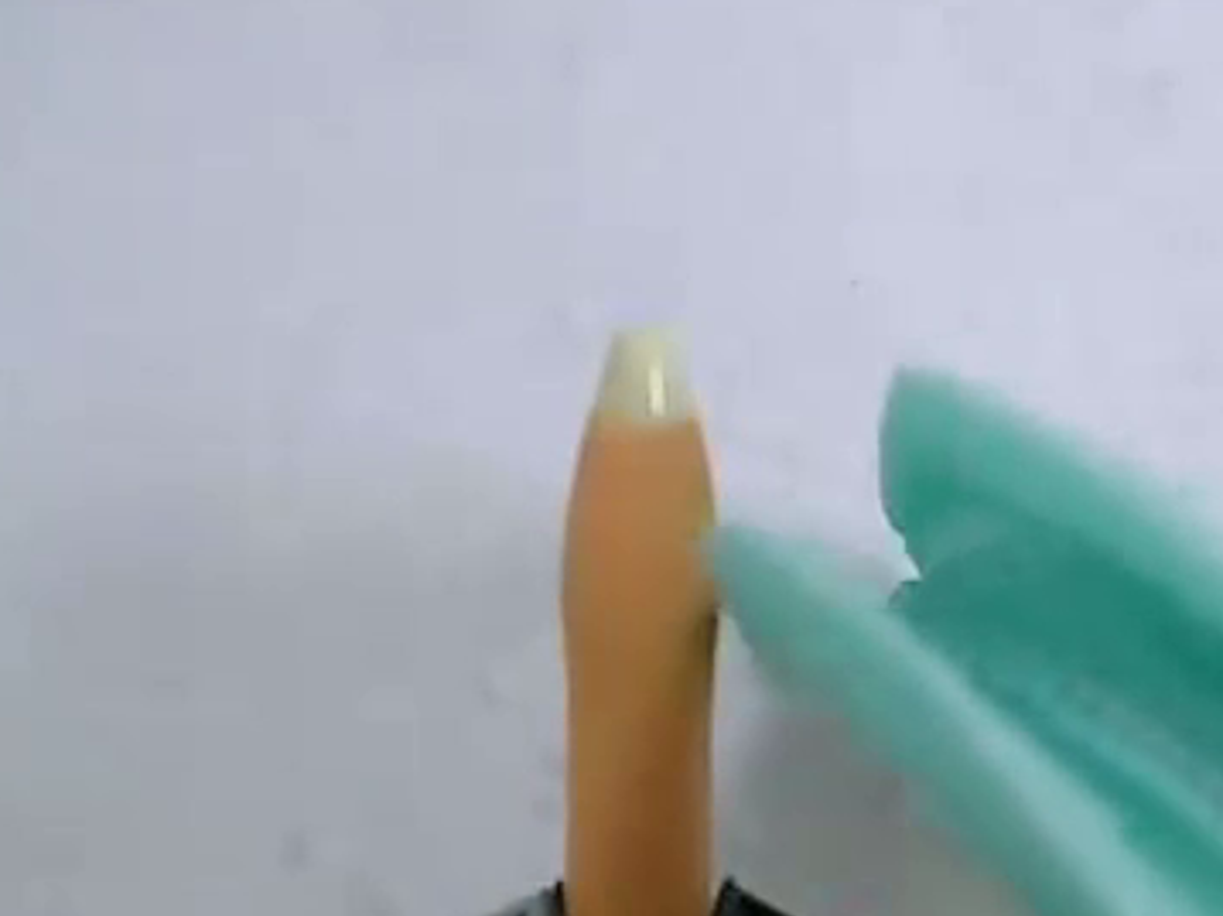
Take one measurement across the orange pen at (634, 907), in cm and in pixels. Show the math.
Actual size ~ 1.2 cm
Edges: (565, 908), (712, 906)
Size in the image = sqrt((712 - 565)**2 + (908 - 906)**2) = 147 px
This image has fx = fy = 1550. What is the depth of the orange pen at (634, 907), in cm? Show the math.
Distance = focal length * actual size / size in the image = 1550 * 1.2 / 147 = 12.7 cm
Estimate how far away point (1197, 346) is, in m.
0.25
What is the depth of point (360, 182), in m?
0.25
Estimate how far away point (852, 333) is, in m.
0.25
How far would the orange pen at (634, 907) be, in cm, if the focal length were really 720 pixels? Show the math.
Distance = focal length * actual size / size in the image = 720 * 1.2 / 147 = 5.9 cm
